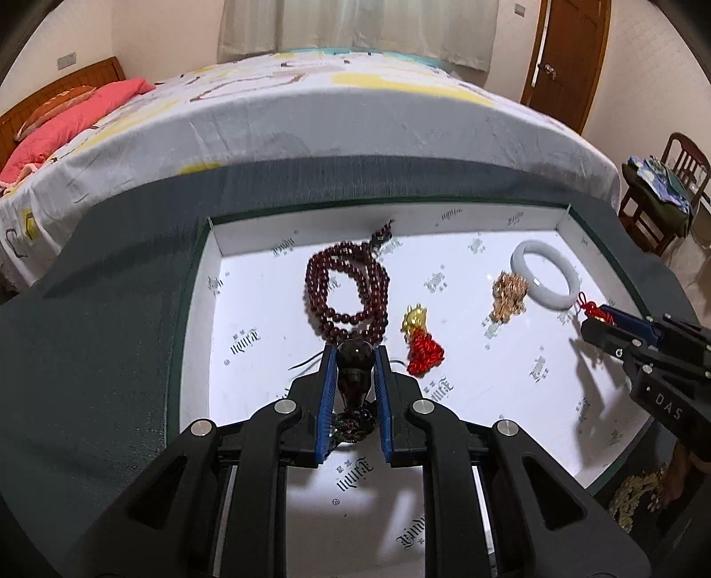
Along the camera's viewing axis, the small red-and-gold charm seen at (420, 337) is 140 millimeters out.
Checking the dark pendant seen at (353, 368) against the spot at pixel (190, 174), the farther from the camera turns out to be the spot at pixel (190, 174).
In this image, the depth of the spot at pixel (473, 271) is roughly 184 millimeters.
